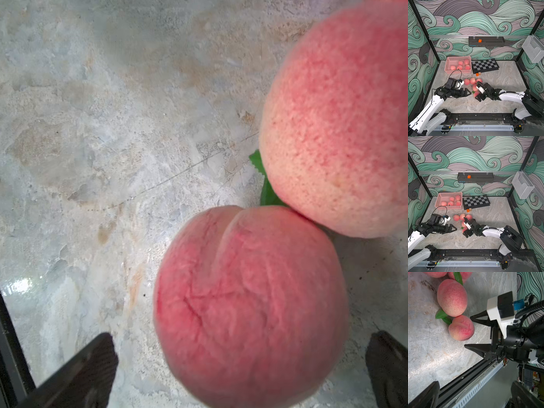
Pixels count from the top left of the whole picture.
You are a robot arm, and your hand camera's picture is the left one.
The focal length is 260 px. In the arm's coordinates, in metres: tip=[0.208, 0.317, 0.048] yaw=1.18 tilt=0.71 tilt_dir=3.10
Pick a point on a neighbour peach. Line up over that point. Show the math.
Neighbour peach: pixel (378, 116)
Going straight down, the gripper lands at: (239, 346)
Gap right in the picture ≈ 0.046 m
Gap up in the picture ≈ 0.063 m
Picture right, in the arm's axes = (cos(yaw), sin(yaw)) = (cos(1.18), sin(1.18)) = (0.381, 0.925)
Picture up, in the arm's axes = (-sin(yaw), cos(yaw)) = (-0.925, 0.381)
Move = gap right × picture right + gap up × picture up = 0.046 × (0.381, 0.925) + 0.063 × (-0.925, 0.381) = (-0.041, 0.067) m
New position = tip + move = (0.208, 0.317) + (-0.041, 0.067) = (0.167, 0.384) m
Distance to move = √((-0.041)² + 0.067²) = 0.079 m
Already lined up (within 0.02 m)? 0.079 ≥ 0.02, so no
